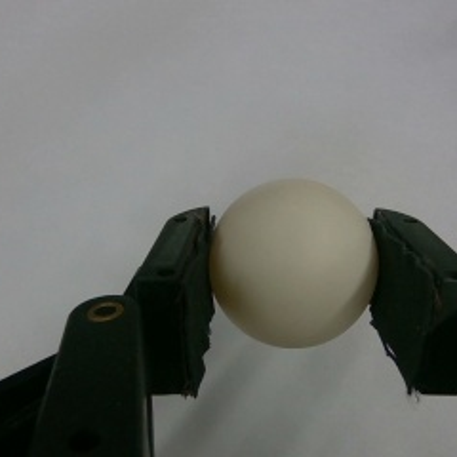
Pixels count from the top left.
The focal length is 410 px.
[INFO] the ball at pixel (294, 246) est. width: 3 centimetres
[INFO] depth to the ball at pixel (294, 246): 8 centimetres
